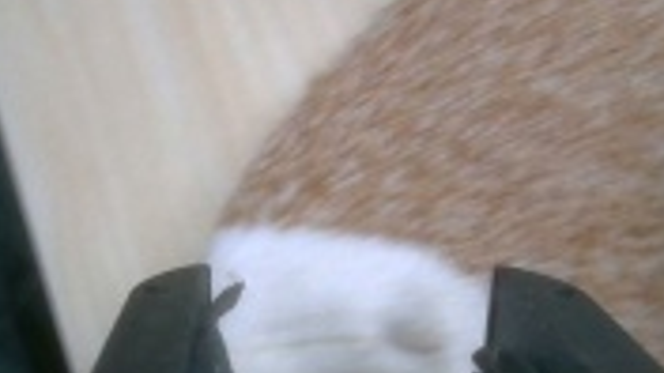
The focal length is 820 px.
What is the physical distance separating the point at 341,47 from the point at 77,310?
82mm

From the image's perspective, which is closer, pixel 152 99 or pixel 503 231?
pixel 503 231

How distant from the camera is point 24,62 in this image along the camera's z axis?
190mm

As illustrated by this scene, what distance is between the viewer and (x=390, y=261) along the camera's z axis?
0.481 ft

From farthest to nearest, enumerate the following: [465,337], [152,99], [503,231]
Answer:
[152,99] > [503,231] > [465,337]

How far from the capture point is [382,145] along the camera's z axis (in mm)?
167

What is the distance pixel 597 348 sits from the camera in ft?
0.27

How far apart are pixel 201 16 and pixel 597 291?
107 millimetres

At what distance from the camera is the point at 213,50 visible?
0.621 ft

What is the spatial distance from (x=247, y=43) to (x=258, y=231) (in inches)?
2.12

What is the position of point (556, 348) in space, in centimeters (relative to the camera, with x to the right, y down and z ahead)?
(2.3, 1.6, 8.3)

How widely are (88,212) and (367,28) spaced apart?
73 mm

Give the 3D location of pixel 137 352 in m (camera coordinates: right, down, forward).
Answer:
(-0.019, 0.016, 0.078)

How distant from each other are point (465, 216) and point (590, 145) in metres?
0.03

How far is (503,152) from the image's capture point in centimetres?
16.7

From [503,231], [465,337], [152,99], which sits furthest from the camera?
[152,99]

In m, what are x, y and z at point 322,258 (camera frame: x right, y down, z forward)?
(-0.002, 0.013, 0.148)

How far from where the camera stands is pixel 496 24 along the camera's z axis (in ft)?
0.59

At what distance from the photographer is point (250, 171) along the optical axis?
169 mm

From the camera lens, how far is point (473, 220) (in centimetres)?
15.7

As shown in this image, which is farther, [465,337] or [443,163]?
[443,163]

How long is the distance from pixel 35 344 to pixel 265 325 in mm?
132
